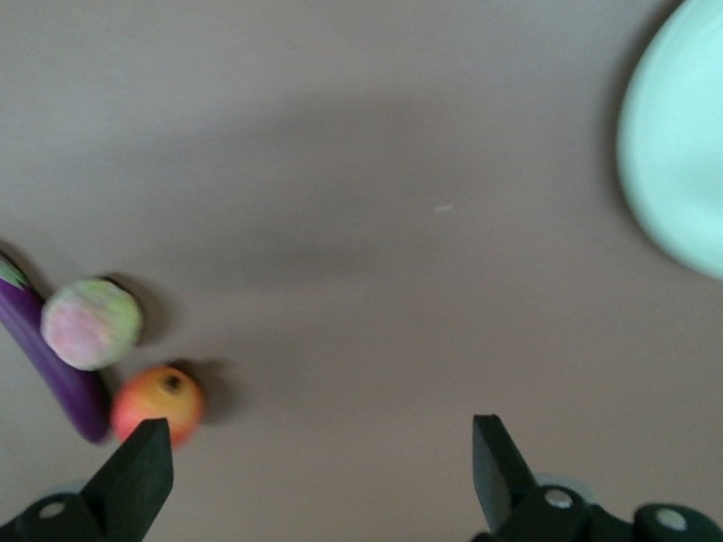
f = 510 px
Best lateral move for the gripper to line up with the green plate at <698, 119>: right.
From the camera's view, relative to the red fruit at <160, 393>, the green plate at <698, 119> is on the right.
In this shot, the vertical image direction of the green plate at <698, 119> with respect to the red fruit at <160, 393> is up.
